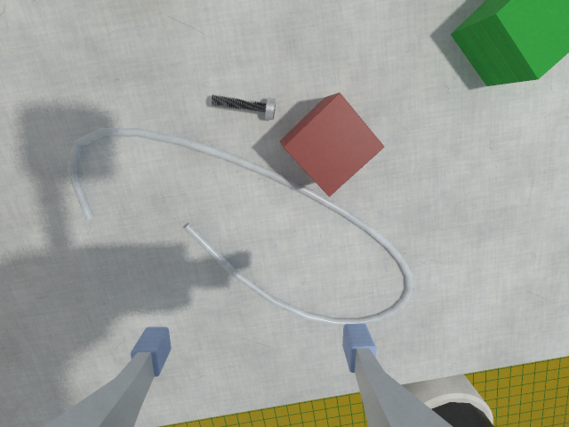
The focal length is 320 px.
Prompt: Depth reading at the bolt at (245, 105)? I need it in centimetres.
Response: 22.9

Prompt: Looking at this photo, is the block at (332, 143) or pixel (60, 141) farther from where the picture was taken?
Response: pixel (60, 141)

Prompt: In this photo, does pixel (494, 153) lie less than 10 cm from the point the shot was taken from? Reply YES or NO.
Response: NO

